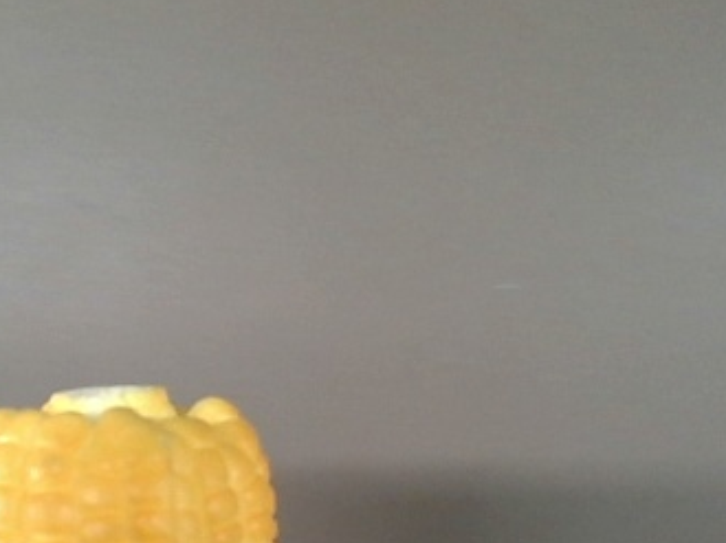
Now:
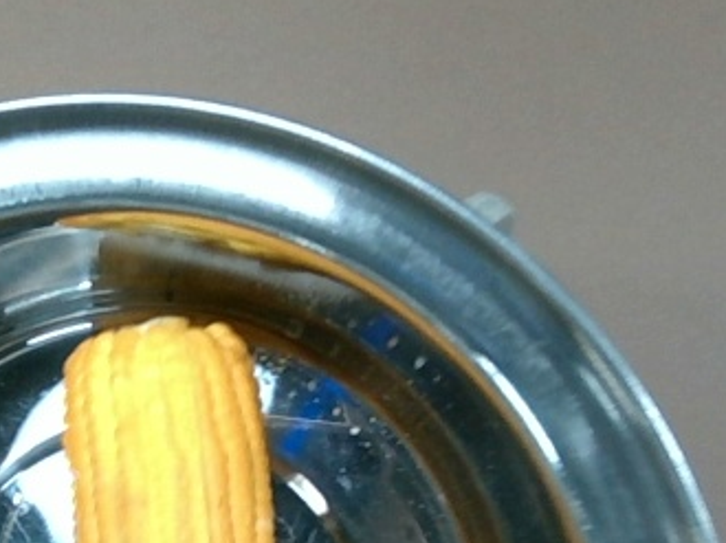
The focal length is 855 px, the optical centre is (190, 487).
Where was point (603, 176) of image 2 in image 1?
out of view
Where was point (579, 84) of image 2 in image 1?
out of view
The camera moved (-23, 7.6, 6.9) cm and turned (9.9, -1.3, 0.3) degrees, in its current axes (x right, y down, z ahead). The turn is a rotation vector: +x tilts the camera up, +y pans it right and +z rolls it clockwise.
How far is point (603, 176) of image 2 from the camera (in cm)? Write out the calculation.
In image 1: out of view, so can't triangulate
Estimated depth: about 28.2 cm
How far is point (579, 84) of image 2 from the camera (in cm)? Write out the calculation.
In image 1: out of view, so can't triangulate
Estimated depth: about 28.4 cm
